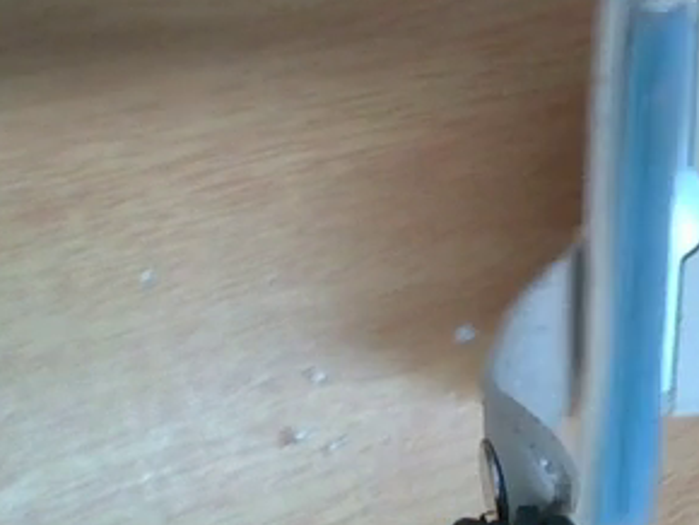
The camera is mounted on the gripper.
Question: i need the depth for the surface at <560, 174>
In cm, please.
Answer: 20.8 cm.

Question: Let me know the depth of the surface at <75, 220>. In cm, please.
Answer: 18.3 cm.

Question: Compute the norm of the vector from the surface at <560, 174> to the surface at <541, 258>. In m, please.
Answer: 0.020 m.

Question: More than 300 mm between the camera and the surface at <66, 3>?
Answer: No.

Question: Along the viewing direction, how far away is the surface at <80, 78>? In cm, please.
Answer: 17.7 cm.

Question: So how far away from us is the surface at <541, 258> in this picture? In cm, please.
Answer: 21.2 cm.

